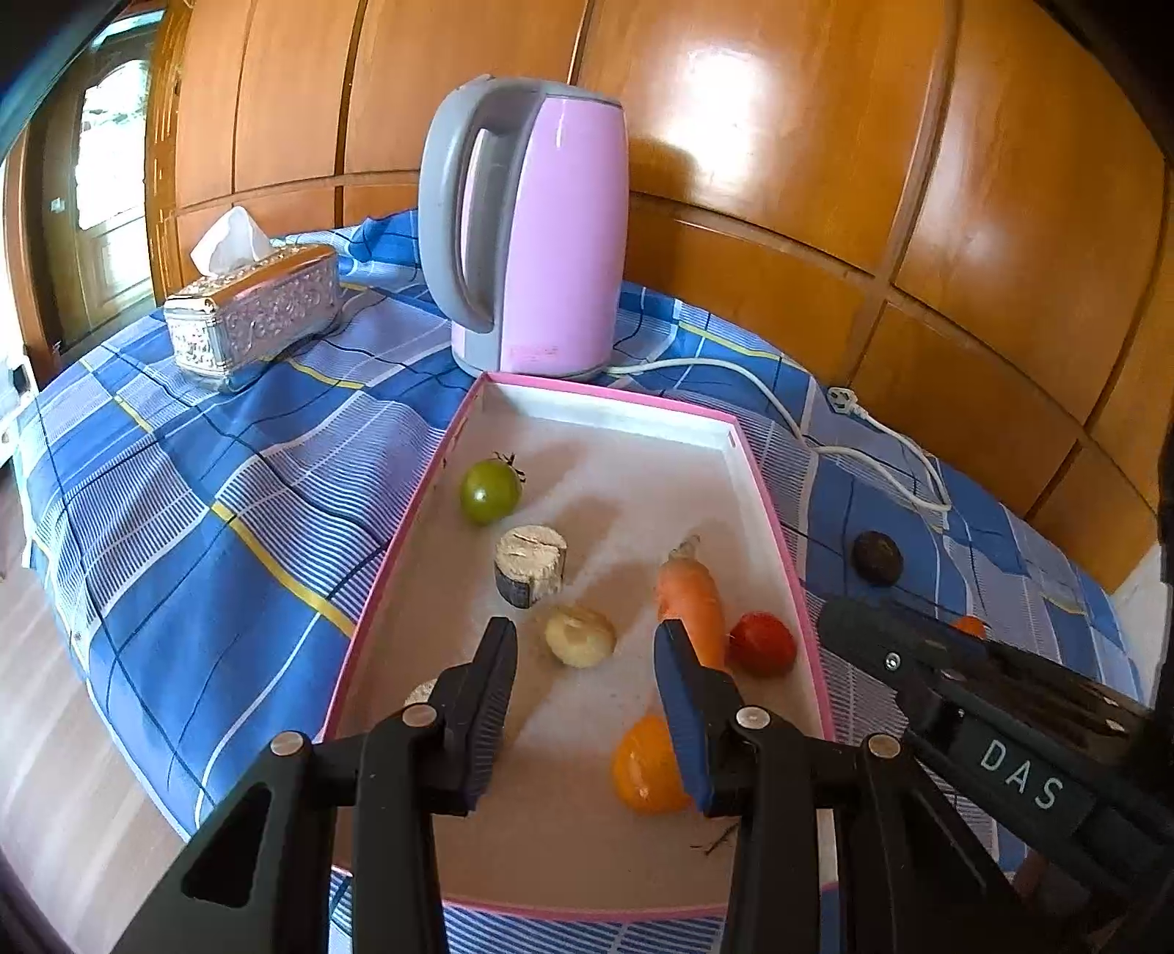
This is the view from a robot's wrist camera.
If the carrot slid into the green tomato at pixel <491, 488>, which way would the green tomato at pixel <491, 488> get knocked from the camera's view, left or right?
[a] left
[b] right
a
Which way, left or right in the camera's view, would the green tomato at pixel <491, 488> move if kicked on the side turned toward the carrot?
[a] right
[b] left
b
